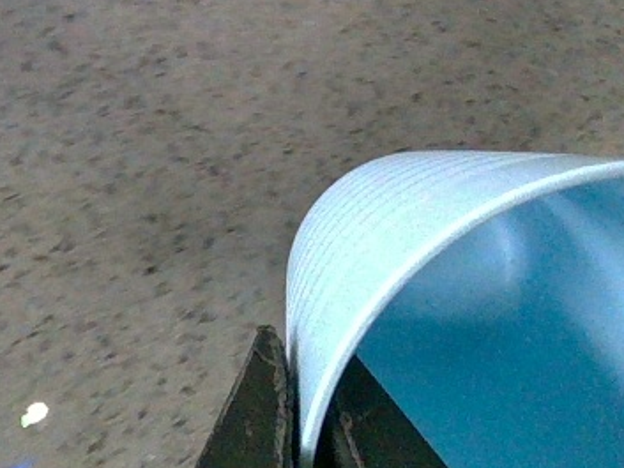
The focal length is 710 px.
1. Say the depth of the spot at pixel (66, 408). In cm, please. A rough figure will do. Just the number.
16
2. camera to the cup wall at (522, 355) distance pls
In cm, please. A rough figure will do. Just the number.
15
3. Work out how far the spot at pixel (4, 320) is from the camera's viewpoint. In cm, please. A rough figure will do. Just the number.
15
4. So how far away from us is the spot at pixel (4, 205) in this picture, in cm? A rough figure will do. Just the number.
15
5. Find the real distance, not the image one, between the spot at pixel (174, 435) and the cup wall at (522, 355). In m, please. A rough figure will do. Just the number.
0.08
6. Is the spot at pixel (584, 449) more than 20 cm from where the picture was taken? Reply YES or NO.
NO
